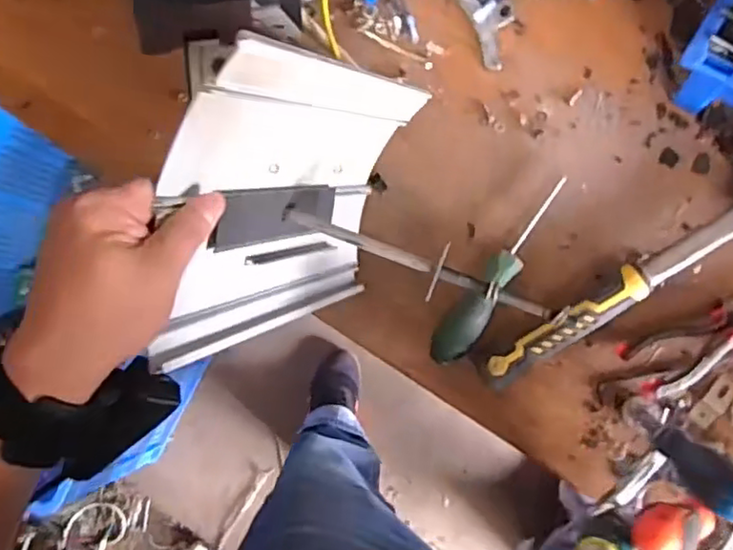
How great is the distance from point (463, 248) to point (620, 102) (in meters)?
0.183

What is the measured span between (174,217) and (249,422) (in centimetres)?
97.6

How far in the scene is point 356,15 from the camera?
58.9 cm

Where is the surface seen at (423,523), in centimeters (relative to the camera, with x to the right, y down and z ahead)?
(10.6, 46.4, 119.2)

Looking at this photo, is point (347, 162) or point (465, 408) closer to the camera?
point (347, 162)

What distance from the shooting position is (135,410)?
345 millimetres

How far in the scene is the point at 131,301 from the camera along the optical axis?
303 mm

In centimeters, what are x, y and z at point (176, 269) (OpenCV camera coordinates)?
(-9.4, -0.3, 31.4)

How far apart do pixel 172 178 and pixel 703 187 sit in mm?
436

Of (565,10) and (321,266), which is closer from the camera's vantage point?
(321,266)

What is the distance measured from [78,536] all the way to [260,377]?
49.4cm

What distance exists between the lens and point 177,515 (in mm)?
1259

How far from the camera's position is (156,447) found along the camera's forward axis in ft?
3.993

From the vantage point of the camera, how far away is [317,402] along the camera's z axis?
120.1 cm

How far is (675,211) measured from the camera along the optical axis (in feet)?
1.765

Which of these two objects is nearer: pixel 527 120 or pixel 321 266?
pixel 321 266

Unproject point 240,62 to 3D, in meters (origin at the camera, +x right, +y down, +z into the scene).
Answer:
(-0.057, -0.097, 0.292)

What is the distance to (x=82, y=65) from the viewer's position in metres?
0.657

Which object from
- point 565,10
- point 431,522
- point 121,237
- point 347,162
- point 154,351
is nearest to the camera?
point 121,237

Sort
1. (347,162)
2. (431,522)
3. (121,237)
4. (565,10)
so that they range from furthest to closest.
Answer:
(431,522) → (565,10) → (347,162) → (121,237)

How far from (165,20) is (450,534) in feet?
3.394

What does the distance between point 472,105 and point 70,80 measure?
0.412 m

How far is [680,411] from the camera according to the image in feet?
1.737
